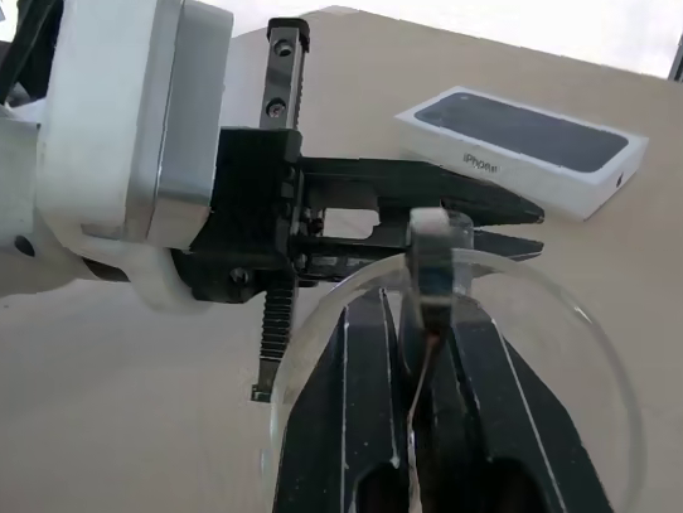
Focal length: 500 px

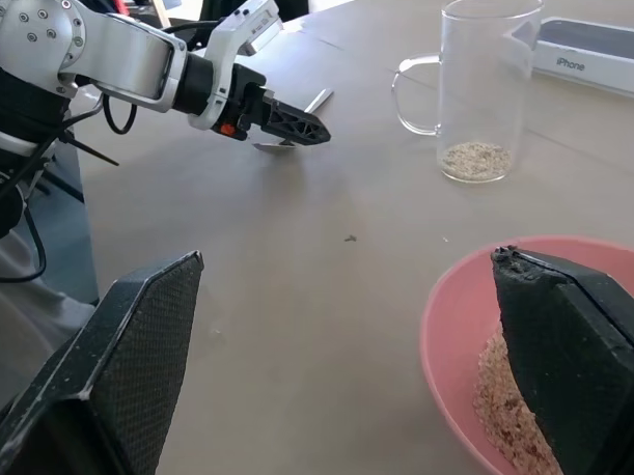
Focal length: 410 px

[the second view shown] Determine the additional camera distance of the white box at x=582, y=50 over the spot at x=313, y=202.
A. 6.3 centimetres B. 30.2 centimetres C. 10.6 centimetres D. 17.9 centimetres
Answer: A
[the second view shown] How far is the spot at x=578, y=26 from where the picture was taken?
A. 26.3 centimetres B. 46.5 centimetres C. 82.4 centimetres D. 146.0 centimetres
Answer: B
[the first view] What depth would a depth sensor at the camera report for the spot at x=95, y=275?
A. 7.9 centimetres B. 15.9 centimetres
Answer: B
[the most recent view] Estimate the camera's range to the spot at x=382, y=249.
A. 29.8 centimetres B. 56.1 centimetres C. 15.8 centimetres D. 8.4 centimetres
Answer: A
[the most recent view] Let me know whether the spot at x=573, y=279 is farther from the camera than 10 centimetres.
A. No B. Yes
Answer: A
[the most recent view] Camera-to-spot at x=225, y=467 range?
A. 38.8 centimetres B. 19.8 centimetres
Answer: B
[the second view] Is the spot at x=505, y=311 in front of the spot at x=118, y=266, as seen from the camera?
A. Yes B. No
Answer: A
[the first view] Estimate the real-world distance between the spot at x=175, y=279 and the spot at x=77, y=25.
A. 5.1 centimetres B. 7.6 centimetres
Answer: B
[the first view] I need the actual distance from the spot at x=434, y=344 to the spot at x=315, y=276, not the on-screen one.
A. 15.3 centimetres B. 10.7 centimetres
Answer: B
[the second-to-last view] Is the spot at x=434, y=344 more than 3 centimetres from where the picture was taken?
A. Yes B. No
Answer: A
